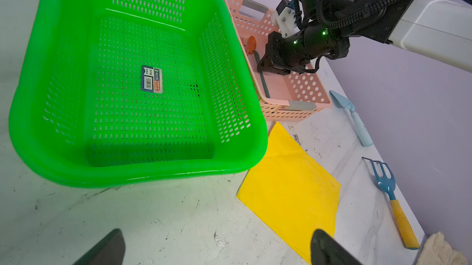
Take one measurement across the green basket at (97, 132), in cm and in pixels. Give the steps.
Physical span ≈ 26.3 cm
Opposite edges: (21, 74), (249, 74)
Span in pixels = 249 - 21 = 228 px
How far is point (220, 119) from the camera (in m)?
0.335
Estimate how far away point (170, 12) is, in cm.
40.5
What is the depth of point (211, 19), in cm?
39.5
